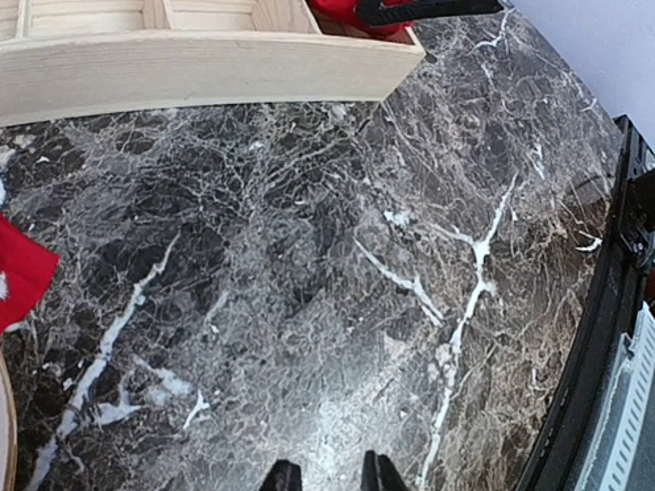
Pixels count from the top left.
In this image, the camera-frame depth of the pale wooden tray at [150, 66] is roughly 19.2cm.
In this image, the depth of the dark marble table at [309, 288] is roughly 22.7cm.
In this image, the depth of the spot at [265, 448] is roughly 18.7cm.
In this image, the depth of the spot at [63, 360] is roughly 16.2cm.
